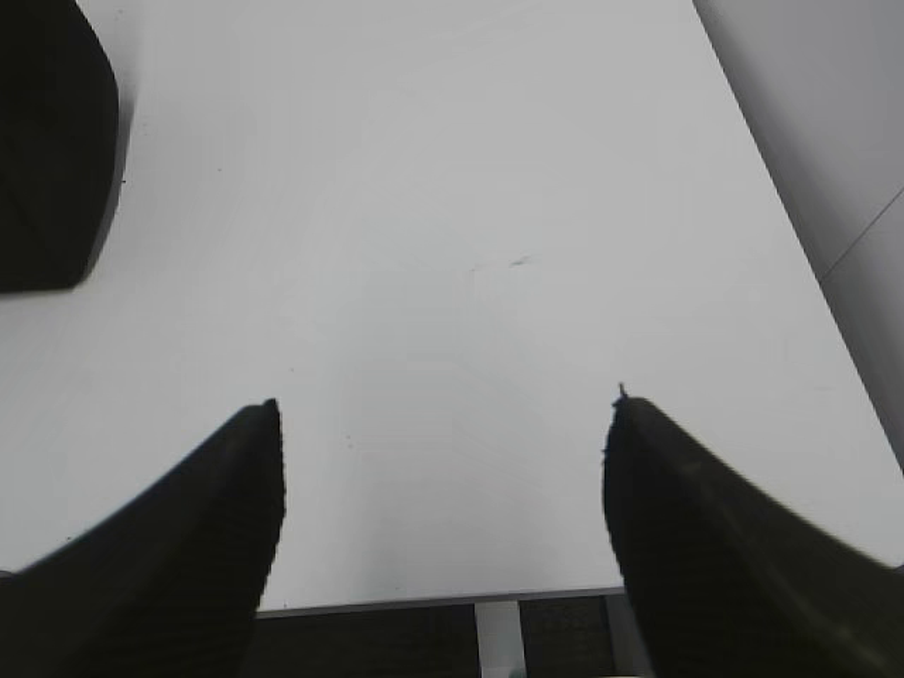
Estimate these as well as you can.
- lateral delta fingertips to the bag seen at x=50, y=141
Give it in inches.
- 7 in to the left
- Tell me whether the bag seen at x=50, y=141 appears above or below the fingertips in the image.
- above
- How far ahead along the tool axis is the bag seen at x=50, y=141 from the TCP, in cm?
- 25 cm
